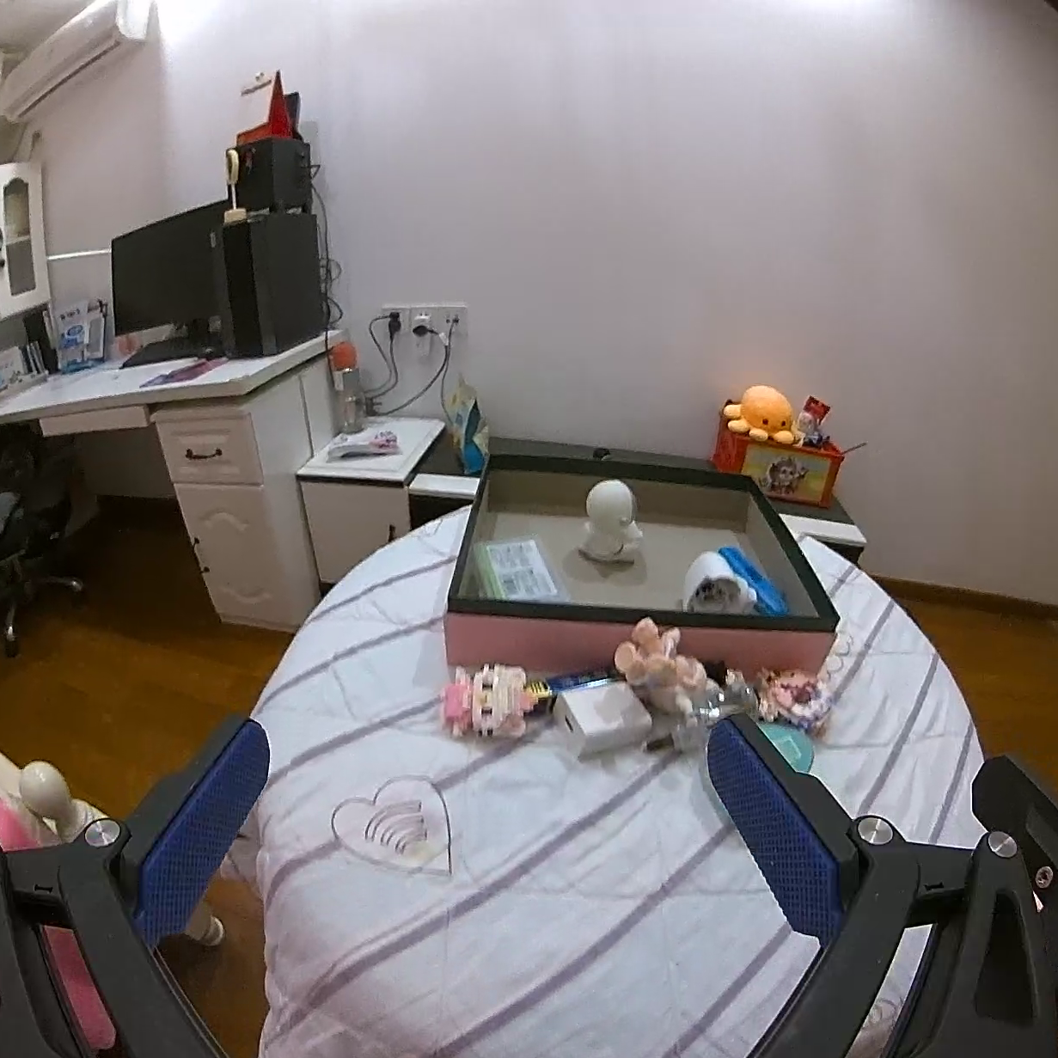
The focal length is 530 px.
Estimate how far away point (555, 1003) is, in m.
0.178
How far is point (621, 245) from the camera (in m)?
1.167
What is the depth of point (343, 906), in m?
0.221
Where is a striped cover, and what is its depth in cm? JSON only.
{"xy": [594, 944], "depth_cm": 20.3}
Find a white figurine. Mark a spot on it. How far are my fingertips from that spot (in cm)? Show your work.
Where the fingertips would meet: at (482, 704), depth: about 13.1 cm
White figurine: at (614, 533), depth: about 44.2 cm
Forward = object depth - fingertip depth = 44.2 - 13.1 = 31.1 cm
Right of the fingertips: about 11.1 cm
Down from the fingertips: about -6.3 cm
Distance = sqrt(forward^2 + right^2 + down^2) = sqrt(31.1^2 + 11.1^2 + (-6.3)^2) = 33.6 cm
